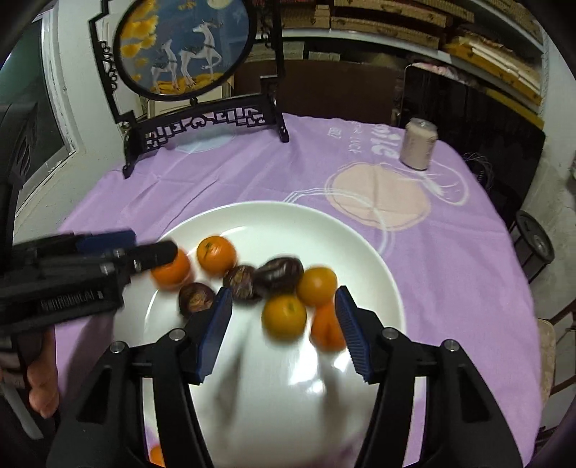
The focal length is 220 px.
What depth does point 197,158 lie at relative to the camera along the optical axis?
412mm

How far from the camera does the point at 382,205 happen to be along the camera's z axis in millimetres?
282

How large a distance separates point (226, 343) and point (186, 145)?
18.21 inches

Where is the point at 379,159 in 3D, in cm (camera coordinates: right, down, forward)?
(17.8, -14.4, 37.5)

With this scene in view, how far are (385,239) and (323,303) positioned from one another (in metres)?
0.13

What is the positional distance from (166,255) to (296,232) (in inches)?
5.54

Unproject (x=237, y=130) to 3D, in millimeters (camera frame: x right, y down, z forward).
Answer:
(-112, -247, 475)

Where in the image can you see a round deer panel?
(183,46)

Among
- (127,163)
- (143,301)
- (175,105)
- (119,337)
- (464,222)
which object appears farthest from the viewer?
(175,105)

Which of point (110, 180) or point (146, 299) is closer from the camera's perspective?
point (146, 299)

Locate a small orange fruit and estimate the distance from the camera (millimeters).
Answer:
[284, 317], 153 millimeters

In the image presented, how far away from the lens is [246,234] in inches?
9.53

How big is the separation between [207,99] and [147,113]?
1.621 feet

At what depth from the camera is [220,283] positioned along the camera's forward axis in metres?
0.21

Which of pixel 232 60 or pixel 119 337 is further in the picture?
pixel 232 60

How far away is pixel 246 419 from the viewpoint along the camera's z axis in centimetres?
12.4

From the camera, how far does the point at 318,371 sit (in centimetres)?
15.1

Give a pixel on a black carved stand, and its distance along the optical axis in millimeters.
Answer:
(201, 123), 436 millimeters

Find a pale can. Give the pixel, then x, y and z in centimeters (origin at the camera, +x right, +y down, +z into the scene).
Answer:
(419, 147), at (24.2, -15.7, 32.3)

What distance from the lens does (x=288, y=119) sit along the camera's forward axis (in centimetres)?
51.2

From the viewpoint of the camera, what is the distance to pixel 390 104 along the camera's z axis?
838 millimetres
